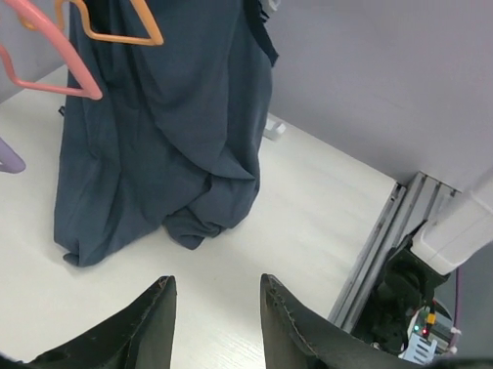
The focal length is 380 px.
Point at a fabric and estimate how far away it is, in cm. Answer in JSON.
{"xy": [157, 153], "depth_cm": 61.1}
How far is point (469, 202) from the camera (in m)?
0.389
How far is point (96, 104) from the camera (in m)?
0.569
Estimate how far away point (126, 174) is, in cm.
61.7
